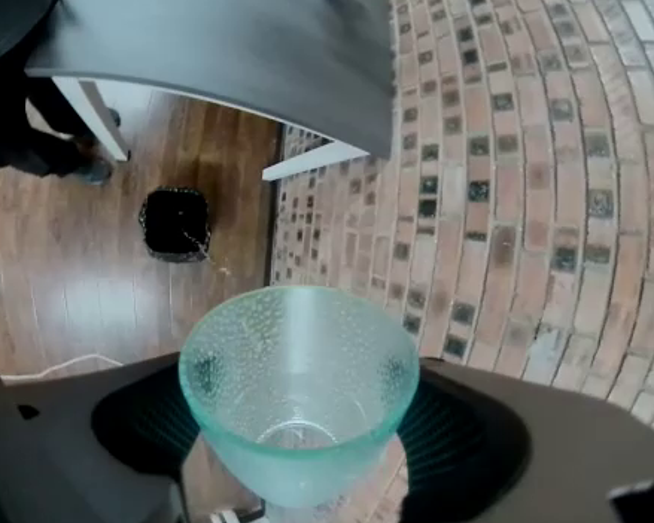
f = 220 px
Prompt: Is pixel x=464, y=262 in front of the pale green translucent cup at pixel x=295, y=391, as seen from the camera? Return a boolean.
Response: False

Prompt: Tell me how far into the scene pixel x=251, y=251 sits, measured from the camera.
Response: About 1.129 m from the camera.

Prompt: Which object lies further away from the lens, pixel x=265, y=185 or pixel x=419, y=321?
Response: The farther one is pixel x=265, y=185.

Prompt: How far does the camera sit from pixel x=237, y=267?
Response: Looks like 1.102 m.

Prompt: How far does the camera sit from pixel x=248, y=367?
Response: Close to 0.095 m.

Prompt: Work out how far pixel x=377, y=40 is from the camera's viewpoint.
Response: 0.482 m from the camera.

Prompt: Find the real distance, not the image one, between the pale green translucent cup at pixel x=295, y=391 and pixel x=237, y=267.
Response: Close to 1.093 m.

